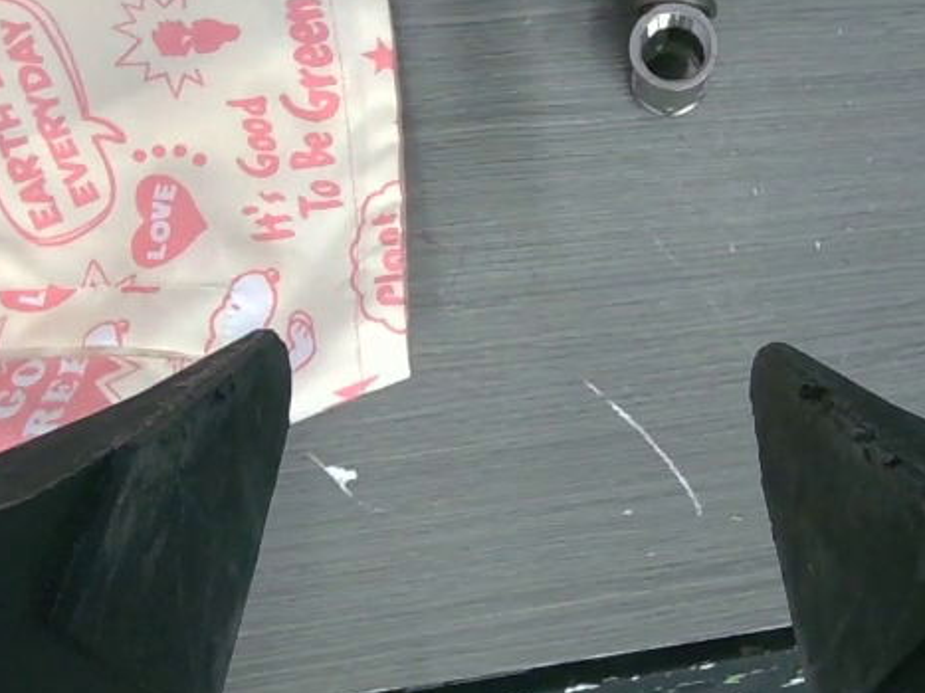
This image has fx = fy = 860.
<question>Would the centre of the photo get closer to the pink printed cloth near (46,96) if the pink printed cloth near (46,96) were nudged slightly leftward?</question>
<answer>No.</answer>
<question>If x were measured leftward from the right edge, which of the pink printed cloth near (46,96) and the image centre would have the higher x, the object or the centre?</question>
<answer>The object.</answer>
